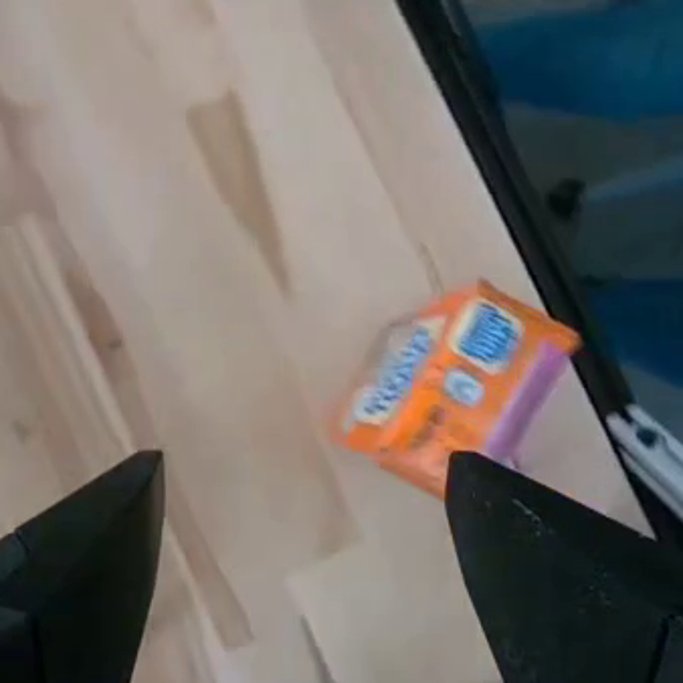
remaining end effector advance to the orange cereal box at (467,360)? ~11.4 cm
Compared with the jaws, is the orange cereal box at (467,360) on the left or the right? right
